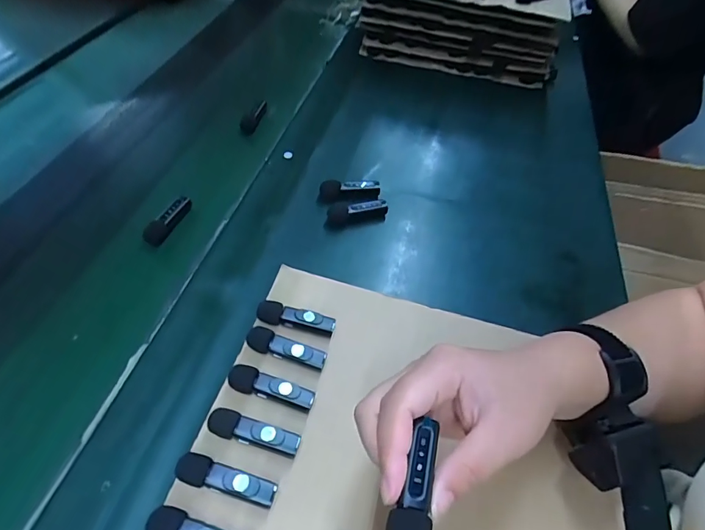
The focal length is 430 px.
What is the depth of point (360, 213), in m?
0.458
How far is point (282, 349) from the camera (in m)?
0.340
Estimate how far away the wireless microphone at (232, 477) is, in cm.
28.4
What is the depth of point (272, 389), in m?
0.320
